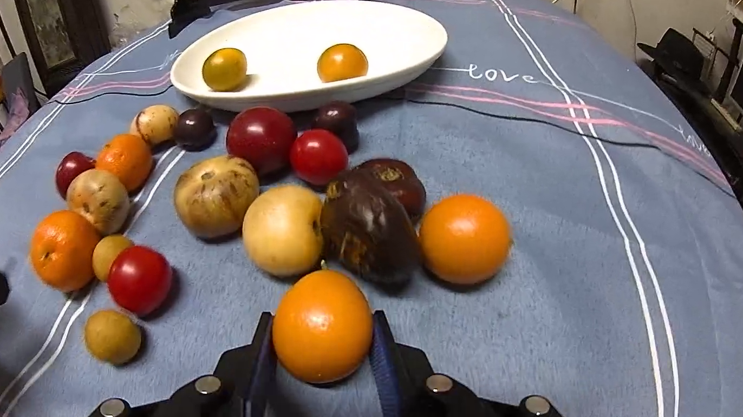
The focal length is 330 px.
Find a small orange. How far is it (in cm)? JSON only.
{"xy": [323, 325], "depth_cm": 9.8}
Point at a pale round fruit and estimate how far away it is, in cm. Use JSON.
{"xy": [284, 231], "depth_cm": 13.0}
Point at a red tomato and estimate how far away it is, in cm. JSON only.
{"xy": [319, 156], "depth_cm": 16.7}
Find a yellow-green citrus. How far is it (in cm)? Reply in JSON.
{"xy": [224, 70], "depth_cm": 23.7}
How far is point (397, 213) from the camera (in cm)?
11.2
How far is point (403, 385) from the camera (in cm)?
7.5
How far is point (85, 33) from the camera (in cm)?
102.7
